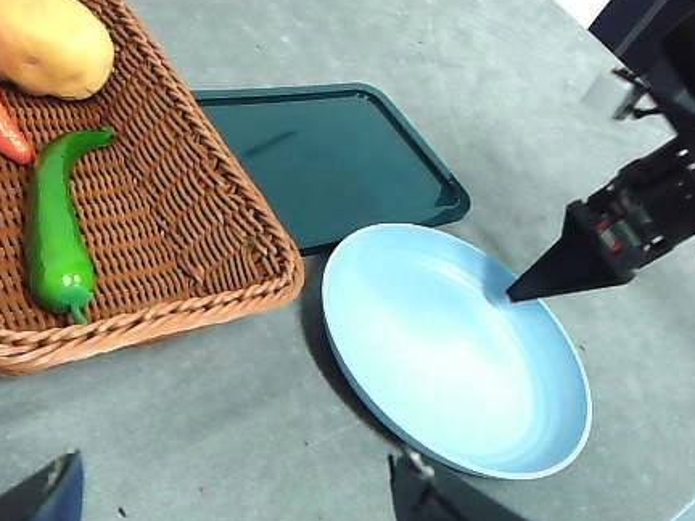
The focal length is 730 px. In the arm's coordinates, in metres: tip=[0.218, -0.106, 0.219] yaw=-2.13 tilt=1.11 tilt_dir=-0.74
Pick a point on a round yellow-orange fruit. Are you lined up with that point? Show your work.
Round yellow-orange fruit: at (41, 37)
Going straight down, the gripper lands: below the picture
Error right in the picture ≈ -0.078 m
Error up in the picture ≈ 0.347 m
Picture right, in the arm's axes = (cos(yaw), sin(yaw)) = (cos(-2.13), sin(-2.13)) = (-0.531, -0.848)
Picture up, in the arm's axes = (-sin(yaw), cos(yaw)) = (0.848, -0.531)
Move = error right × picture right + error up × picture up = -0.078 × (-0.531, -0.848) + 0.347 × (0.848, -0.531) = (0.336, -0.118) m
New position = tip + move = (0.218, -0.106) + (0.336, -0.118) = (0.554, -0.224) m
Distance to move = √(0.336² + (-0.118)²) = 0.356 m
Lined up (within 0.02 m)? 0.356 ≥ 0.02, so no
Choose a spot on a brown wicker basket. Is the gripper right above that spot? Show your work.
Brown wicker basket: at (198, 303)
Going straight down, the gripper lands: below the picture
Error right in the picture ≈ 0.027 m
Error up in the picture ≈ 0.173 m
Picture right, in the arm's axes = (cos(yaw), sin(yaw)) = (cos(-2.13), sin(-2.13)) = (-0.531, -0.848)
Picture up, in the arm's axes = (-sin(yaw), cos(yaw)) = (0.848, -0.531)
Move = error right × picture right + error up × picture up = 0.027 × (-0.531, -0.848) + 0.173 × (0.848, -0.531) = (0.132, -0.115) m
New position = tip + move = (0.218, -0.106) + (0.132, -0.115) = (0.350, -0.221) m
Distance to move = √(0.132² + (-0.115)²) = 0.175 m
Lined up (within 0.02 m)? 0.175 ≥ 0.02, so no
